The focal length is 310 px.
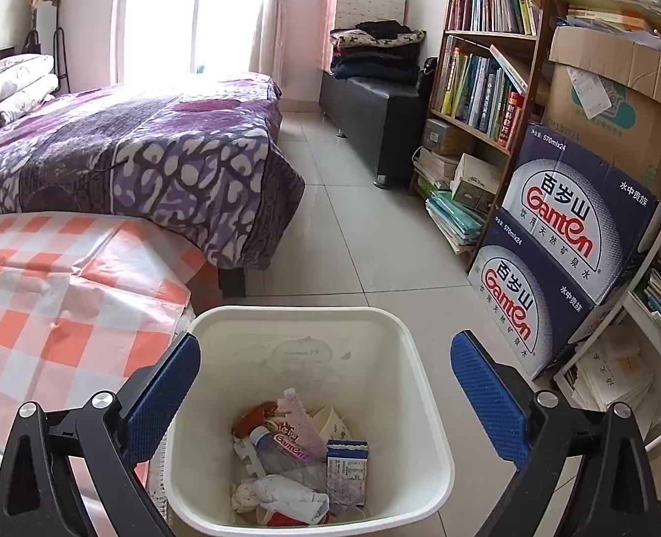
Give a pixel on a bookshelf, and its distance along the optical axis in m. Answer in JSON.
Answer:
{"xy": [483, 45], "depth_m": 0.713}

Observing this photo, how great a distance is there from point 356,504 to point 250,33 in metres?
2.70

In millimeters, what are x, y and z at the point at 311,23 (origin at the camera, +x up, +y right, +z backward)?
(1859, -138, -1812)

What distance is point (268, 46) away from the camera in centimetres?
182.2

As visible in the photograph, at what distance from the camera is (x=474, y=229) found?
780mm

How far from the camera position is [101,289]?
0.29 metres

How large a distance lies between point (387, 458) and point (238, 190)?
0.44 metres

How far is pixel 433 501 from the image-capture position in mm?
178

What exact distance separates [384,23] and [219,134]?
1647 mm

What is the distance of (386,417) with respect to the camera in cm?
33.4

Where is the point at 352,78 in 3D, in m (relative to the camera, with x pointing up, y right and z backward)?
(0.995, 0.116, -1.401)

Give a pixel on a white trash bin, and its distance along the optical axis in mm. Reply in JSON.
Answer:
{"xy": [394, 407], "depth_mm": 313}

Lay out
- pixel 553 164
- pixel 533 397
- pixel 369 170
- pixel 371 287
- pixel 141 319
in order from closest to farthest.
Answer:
pixel 533 397
pixel 141 319
pixel 553 164
pixel 371 287
pixel 369 170

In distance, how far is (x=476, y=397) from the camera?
87mm

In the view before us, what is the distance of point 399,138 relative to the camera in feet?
3.49

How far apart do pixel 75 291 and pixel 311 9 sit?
8.098 feet

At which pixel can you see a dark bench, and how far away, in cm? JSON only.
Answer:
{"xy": [368, 108], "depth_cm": 117.1}

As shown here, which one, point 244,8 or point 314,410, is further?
point 244,8

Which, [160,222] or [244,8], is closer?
[160,222]

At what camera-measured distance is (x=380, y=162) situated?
3.713 ft
